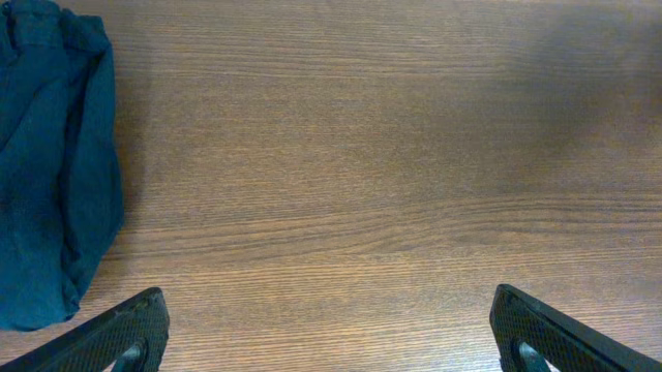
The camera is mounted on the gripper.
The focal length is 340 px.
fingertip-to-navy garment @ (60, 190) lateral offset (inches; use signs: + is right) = -7.4
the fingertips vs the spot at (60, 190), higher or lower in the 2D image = lower
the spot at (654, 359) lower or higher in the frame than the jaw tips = lower
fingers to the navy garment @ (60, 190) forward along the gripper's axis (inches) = 5.3
